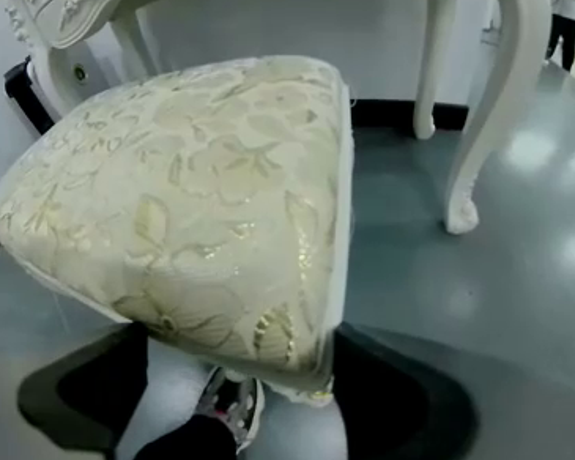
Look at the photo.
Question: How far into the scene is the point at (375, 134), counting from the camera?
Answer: Around 78.7 cm

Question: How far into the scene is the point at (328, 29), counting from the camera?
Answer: Around 56.8 cm

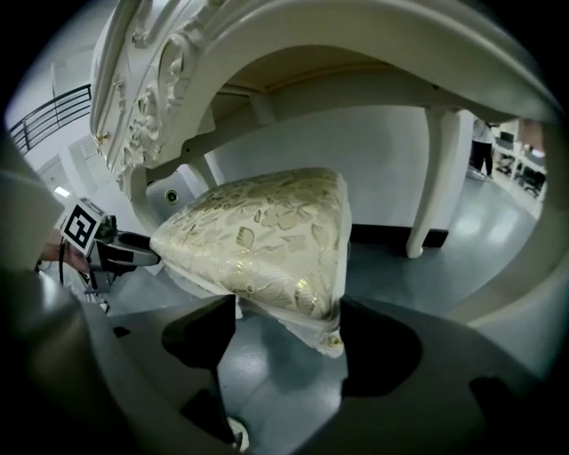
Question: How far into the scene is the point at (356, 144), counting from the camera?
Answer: Around 35.8 cm

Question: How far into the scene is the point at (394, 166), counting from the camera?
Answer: Around 34.8 cm

